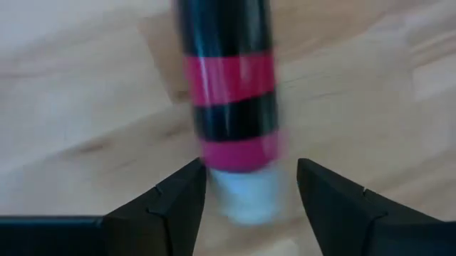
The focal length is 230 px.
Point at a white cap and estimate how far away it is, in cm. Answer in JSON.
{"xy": [249, 190], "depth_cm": 10.1}
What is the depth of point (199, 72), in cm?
8.5
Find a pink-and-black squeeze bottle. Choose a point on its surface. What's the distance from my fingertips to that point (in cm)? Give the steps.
Where the fingertips would meet: at (250, 170), depth ≈ 11.0 cm
Pink-and-black squeeze bottle: at (225, 25), depth ≈ 7.8 cm
Forward = object depth − fingertip depth = 7.8 − 11.0 = -3.2 cm
Right of the fingertips ≈ -1.1 cm
Down from the fingertips ≈ -5.5 cm
Distance = √(forward² + right² + down²) = √((-3.2)² + (-1.1)² + (-5.5)²) = 6.5 cm
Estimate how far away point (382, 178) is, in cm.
13.1
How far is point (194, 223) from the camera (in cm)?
8.4
